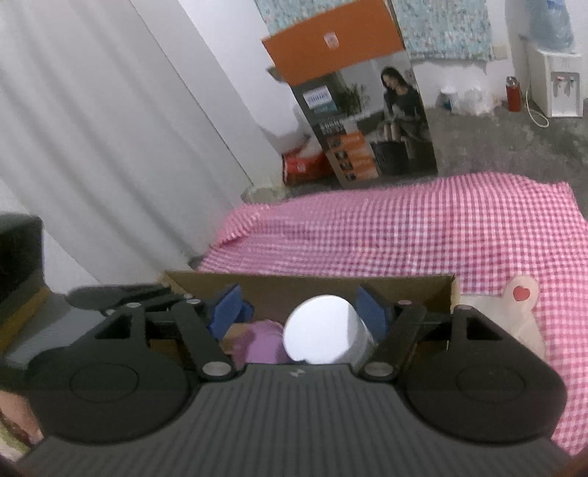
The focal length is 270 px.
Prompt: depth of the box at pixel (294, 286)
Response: approximately 21.7 cm

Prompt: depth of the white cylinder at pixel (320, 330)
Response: approximately 15.8 cm

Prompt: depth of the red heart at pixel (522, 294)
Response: approximately 18.7 cm

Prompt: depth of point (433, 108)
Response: approximately 134.6 cm

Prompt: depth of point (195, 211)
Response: approximately 135.6 cm

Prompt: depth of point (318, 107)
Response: approximately 93.5 cm

